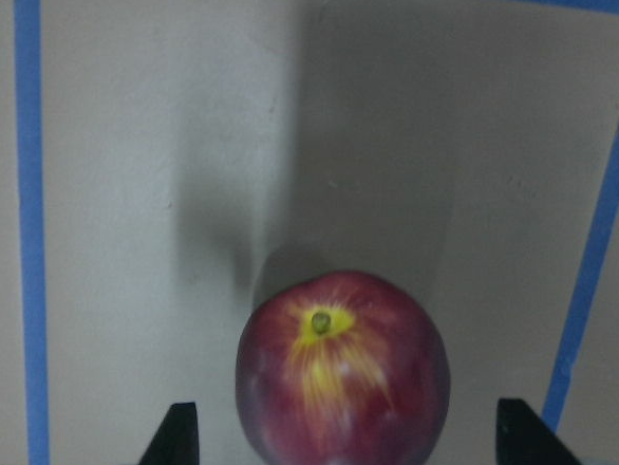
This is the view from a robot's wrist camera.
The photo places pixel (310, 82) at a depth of 191 mm.
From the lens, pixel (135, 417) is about 226 mm away.
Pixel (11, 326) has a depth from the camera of 211 mm.
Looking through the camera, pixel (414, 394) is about 159 mm away.
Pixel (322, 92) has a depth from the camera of 192 mm.
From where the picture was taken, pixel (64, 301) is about 210 mm away.
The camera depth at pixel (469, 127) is 198 mm.
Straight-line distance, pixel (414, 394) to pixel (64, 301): 150 mm.
